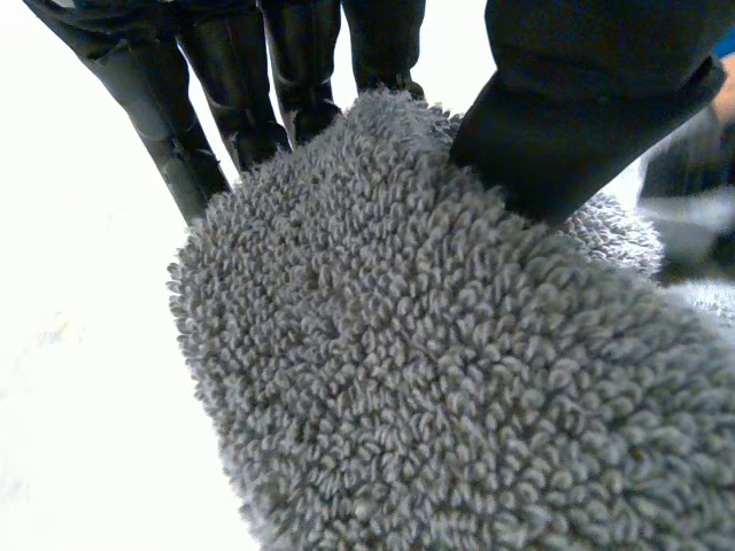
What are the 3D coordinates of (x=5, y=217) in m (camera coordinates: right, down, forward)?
(-0.471, -0.080, 0.579)

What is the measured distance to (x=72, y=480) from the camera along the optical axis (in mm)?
577

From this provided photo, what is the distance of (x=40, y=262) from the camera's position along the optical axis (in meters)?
0.588

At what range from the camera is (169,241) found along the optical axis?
65.0cm

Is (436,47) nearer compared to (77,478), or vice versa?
(77,478)

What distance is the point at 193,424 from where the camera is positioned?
25.08 inches

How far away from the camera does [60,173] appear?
0.609 meters

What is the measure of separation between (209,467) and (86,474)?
0.501ft

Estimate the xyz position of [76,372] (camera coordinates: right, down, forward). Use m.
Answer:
(-0.386, 0.123, 0.590)

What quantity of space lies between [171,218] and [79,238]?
12.0 cm

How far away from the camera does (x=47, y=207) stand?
598mm

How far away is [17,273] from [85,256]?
3.11 inches

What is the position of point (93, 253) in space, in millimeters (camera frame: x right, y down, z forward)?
(-376, -36, 612)

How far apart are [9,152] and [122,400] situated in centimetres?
36.0

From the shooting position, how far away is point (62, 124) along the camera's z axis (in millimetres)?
615

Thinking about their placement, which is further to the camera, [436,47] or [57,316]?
[436,47]

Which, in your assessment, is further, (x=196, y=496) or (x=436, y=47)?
(x=436, y=47)

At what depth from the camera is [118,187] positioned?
63.2 centimetres

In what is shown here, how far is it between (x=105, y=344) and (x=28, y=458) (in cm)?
16.1

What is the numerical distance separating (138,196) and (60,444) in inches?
13.58

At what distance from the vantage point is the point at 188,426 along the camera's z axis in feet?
2.080
